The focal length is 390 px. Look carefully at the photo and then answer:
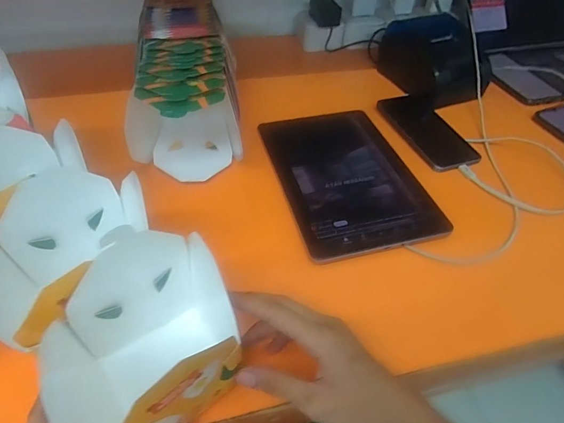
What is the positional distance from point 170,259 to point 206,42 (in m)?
0.296

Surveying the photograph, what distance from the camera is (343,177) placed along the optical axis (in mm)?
476

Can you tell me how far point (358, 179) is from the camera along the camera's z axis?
47.4 centimetres

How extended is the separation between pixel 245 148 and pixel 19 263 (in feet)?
0.934

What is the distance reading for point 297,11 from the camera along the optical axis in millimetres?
744

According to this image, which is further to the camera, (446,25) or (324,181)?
(446,25)

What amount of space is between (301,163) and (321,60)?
34.6 centimetres

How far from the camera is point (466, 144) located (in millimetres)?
535

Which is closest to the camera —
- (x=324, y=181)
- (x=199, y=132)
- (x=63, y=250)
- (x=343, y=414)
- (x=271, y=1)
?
(x=343, y=414)

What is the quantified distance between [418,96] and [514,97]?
0.162 metres

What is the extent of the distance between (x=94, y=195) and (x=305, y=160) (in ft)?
0.819

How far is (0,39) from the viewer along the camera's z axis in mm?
687

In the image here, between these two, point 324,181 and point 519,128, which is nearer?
point 324,181

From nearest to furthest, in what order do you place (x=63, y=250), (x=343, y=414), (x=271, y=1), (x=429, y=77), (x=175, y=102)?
(x=343, y=414), (x=63, y=250), (x=175, y=102), (x=429, y=77), (x=271, y=1)

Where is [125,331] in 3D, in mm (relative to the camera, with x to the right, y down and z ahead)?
(-125, 95, 309)

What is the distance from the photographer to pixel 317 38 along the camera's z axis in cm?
69.9

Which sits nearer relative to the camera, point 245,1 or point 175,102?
point 175,102

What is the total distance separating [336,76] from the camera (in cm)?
64.8

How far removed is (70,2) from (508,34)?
0.856 meters

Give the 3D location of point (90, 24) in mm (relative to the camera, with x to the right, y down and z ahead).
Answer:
(-370, -362, 749)

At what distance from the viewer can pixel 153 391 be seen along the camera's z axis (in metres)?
0.206

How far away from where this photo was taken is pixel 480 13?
720 millimetres

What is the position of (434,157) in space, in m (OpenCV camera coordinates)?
(0.237, -0.084, 0.601)
